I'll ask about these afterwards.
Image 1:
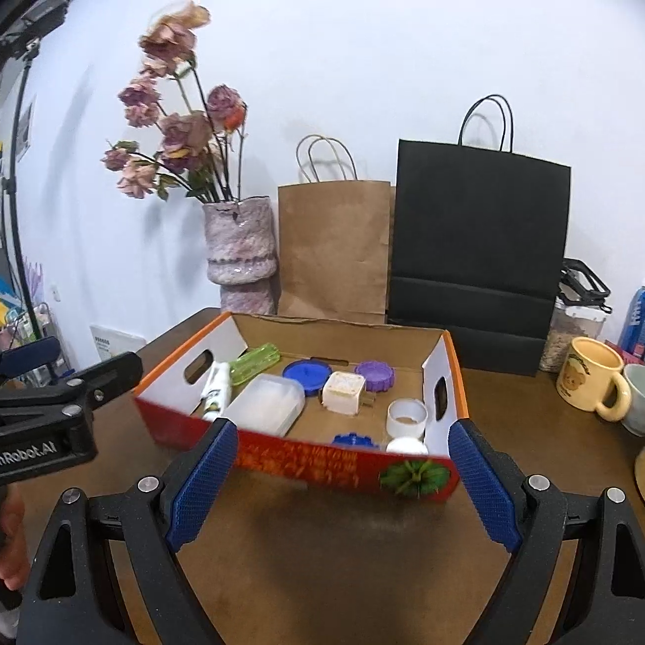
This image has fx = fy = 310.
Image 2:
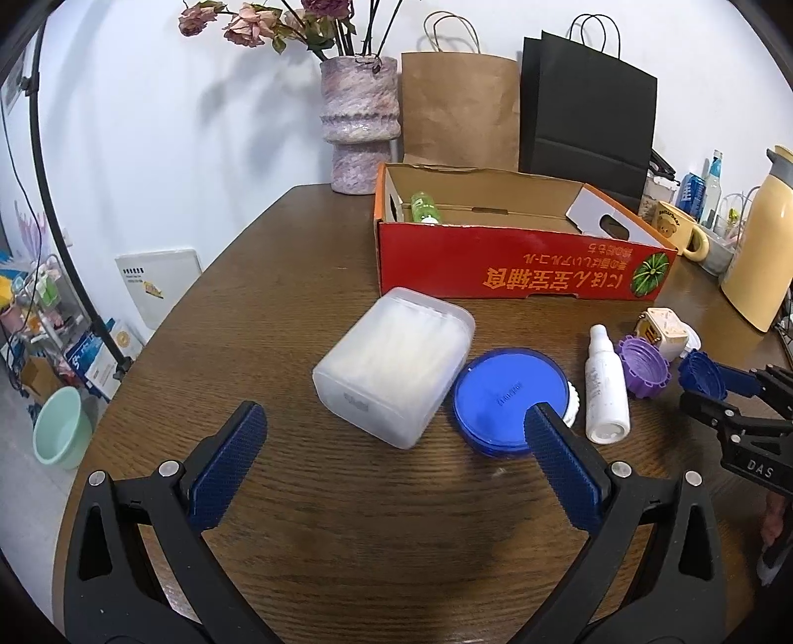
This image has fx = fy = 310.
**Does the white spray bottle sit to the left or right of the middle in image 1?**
left

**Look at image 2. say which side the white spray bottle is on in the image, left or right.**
right

